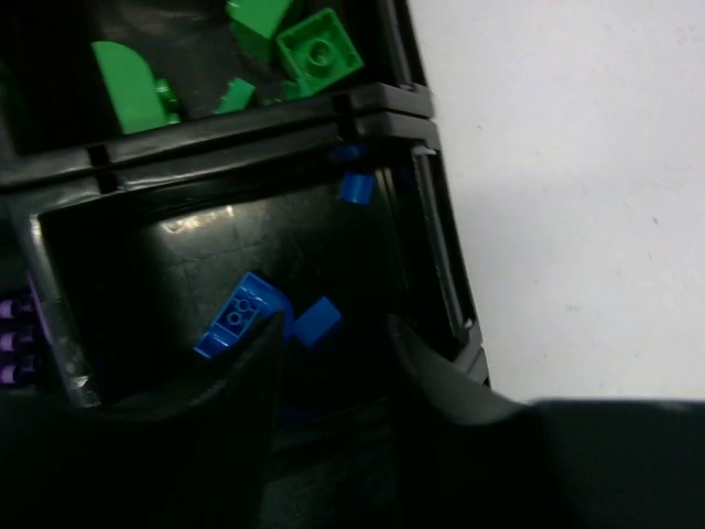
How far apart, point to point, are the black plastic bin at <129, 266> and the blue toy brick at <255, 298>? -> about 6.7 cm
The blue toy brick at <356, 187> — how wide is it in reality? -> about 1.7 cm
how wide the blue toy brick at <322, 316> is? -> about 1.7 cm
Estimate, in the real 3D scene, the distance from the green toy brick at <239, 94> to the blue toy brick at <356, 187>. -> about 7.5 cm
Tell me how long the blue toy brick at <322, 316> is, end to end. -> about 2.7 cm
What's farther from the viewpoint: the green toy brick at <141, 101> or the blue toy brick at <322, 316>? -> the blue toy brick
